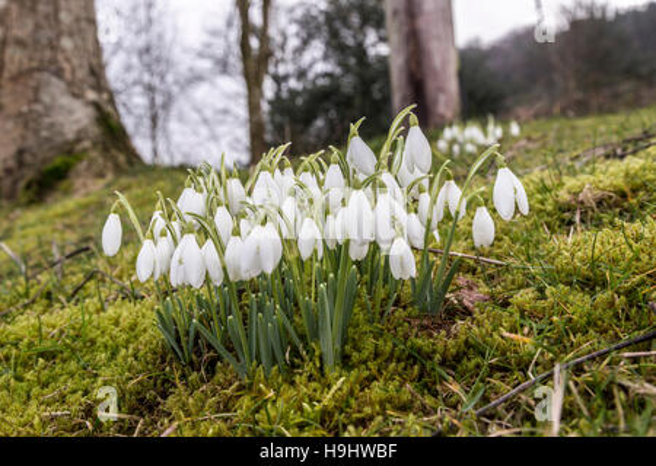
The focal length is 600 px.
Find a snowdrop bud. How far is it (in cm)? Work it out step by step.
Location: (509, 194)
Opposite edges: (503, 168), (512, 217)
Span in pixels = sqrt((512 - 503)^2 + (217 - 168)^2) = 50 px
Actual span ≈ 2.3 cm
Distance = focal length * actual span / span in pixels = 600 * 2.3 / 50 = 27.6 cm
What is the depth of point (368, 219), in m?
0.248
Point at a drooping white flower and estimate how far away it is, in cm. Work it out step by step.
Location: (388, 220)
Opposite edges: (387, 249), (388, 194)
Span in pixels = sqrt((388 - 387)^2 + (249 - 194)^2) = 55 px
Actual span ≈ 2.3 cm
Distance = focal length * actual span / span in pixels = 600 * 2.3 / 55 = 25.1 cm
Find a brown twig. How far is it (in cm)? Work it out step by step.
Location: (470, 257)
Opposite edges: (429, 249), (509, 264)
Span in pixels = sqrt((509 - 429)^2 + (264 - 249)^2) = 81 px
Actual span ≈ 4.4 cm
Distance = focal length * actual span / span in pixels = 600 * 4.4 / 81 = 32.6 cm
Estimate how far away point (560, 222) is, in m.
0.395
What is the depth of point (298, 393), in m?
0.267
